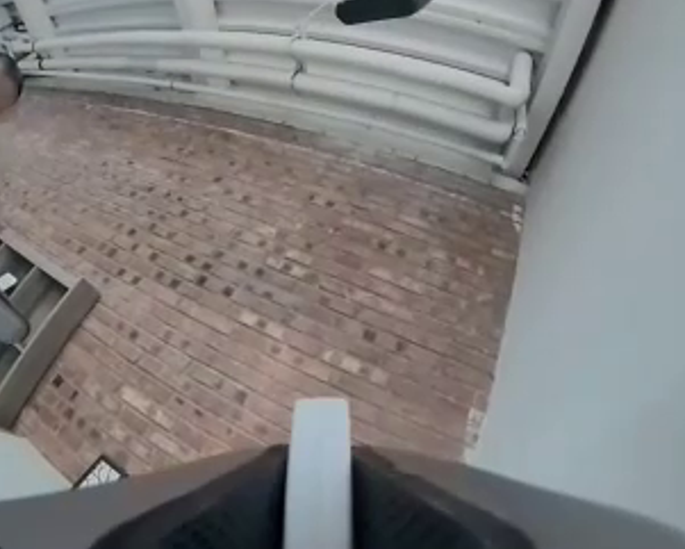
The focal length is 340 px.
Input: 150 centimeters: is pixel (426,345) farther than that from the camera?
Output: No
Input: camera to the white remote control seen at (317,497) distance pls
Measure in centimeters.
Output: 9.1 centimeters
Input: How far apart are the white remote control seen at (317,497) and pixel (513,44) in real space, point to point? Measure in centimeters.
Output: 184.3 centimeters
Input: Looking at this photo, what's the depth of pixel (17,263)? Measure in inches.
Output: 45.8 inches
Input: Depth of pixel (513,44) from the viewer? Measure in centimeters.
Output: 132.5 centimeters
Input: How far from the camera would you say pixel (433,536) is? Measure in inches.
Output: 2.5 inches
